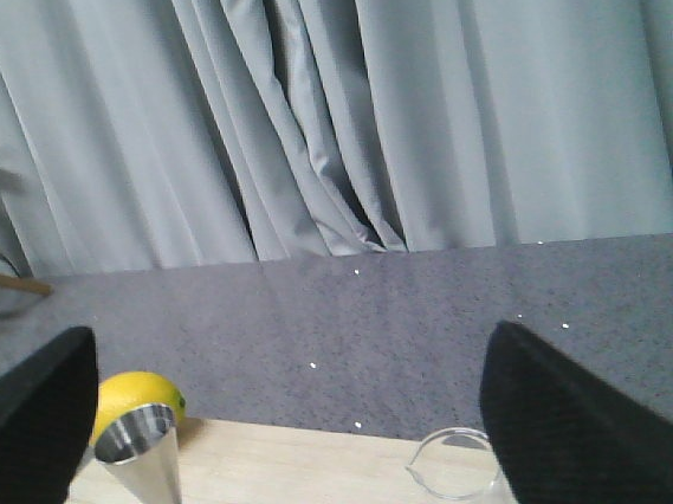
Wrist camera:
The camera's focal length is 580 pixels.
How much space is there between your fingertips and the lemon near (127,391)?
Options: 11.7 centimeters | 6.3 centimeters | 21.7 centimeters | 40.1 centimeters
40.1 centimeters
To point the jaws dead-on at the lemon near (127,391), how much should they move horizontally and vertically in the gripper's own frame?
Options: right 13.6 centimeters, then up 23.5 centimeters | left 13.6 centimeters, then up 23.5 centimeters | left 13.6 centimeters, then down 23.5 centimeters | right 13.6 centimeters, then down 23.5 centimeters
left 13.6 centimeters, then down 23.5 centimeters
